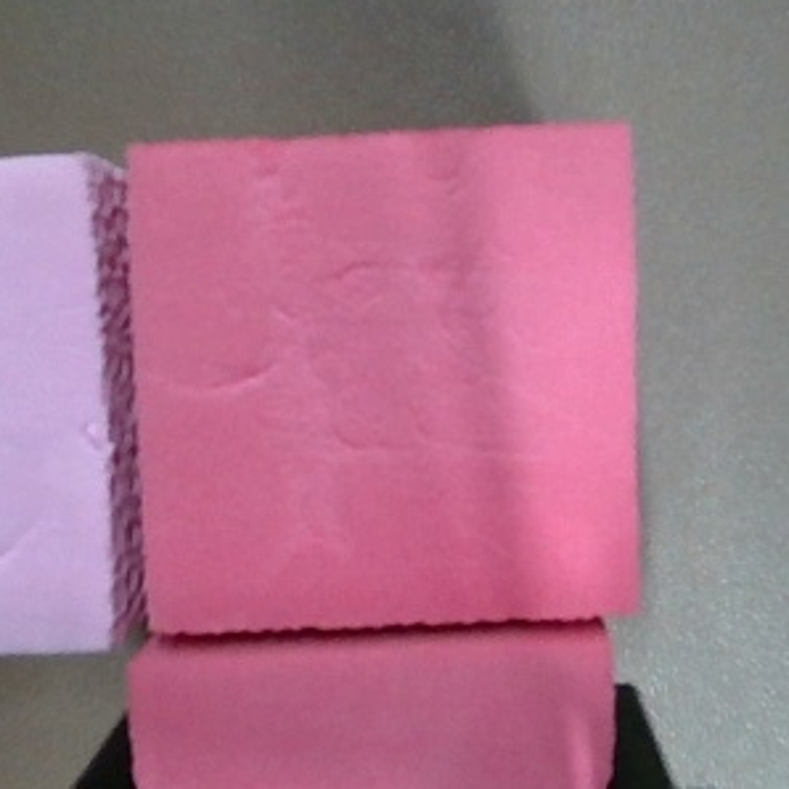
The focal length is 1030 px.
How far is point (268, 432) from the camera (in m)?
0.12
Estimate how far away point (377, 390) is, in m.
0.12
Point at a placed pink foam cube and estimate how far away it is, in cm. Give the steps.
Pixel: (387, 371)
Opposite edges: (139, 389), (634, 369)
Size in pixels = sqrt((634 - 139)^2 + (389 - 369)^2) = 495 px
True size ≈ 5.9 cm
Depth = focal length * true size / size in pixels = 1030 * 5.9 / 495 = 12.3 cm
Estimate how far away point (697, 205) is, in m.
0.18
